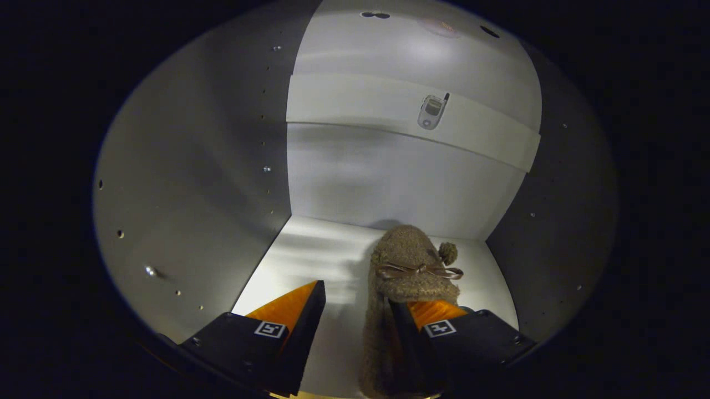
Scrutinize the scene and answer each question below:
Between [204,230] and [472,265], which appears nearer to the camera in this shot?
[204,230]

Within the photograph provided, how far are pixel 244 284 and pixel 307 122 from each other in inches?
8.65

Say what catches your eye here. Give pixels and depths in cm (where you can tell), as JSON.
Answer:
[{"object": "ribbon bow", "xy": [420, 271]}, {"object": "white shelf floor", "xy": [300, 261], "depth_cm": 19.8}, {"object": "small pompom", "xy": [449, 252]}]

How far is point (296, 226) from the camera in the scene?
0.250 meters

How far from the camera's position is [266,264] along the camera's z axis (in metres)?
0.184

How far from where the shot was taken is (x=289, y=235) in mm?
233

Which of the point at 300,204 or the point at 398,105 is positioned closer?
the point at 398,105

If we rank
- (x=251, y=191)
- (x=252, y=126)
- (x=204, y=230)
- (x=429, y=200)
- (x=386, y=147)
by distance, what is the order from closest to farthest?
1. (x=204, y=230)
2. (x=252, y=126)
3. (x=251, y=191)
4. (x=386, y=147)
5. (x=429, y=200)

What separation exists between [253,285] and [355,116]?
240 millimetres

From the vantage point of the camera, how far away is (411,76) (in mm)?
141

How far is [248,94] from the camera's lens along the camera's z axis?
101 millimetres

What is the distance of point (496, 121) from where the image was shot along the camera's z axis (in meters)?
0.152

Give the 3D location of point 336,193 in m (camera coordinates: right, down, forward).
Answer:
(-0.031, -0.020, 0.240)

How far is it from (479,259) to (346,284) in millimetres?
200

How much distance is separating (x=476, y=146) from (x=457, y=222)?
5.24 inches

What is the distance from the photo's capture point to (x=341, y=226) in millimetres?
262

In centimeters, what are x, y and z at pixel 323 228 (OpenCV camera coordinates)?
(-5.2, 3.5, 25.5)

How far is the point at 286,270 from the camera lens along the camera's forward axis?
18.3 cm
